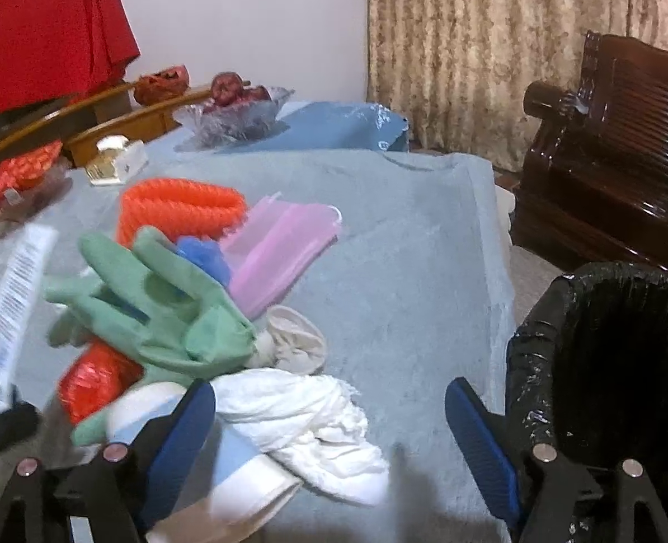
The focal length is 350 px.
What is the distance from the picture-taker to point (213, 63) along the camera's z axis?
5.025ft

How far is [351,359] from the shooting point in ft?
0.667

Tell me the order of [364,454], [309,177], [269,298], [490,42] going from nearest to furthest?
[364,454] → [269,298] → [309,177] → [490,42]

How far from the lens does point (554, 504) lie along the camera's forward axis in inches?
1.88

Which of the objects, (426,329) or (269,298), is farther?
(269,298)

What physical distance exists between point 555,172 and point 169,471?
1240 mm

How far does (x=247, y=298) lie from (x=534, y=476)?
0.213 metres

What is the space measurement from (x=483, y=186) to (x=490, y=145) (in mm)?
1848

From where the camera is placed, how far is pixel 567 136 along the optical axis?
95.7cm

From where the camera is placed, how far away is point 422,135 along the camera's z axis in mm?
2164

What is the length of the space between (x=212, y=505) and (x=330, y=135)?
0.660 metres

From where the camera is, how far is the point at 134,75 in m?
1.272

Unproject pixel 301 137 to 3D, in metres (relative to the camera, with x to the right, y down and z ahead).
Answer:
(-0.064, -0.267, 0.646)

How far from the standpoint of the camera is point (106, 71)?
35.65 inches

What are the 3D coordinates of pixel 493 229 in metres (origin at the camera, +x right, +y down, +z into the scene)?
(0.136, -0.037, 0.269)

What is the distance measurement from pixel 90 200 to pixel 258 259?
450mm

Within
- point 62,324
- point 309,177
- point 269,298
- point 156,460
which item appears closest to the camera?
point 156,460

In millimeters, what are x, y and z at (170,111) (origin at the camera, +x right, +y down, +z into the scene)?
(-655, -660, 1166)

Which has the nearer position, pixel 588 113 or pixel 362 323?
pixel 362 323

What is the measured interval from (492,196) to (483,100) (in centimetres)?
185.9

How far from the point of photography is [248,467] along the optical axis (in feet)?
0.397

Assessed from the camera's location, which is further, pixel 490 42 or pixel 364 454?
pixel 490 42

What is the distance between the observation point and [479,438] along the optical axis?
81mm
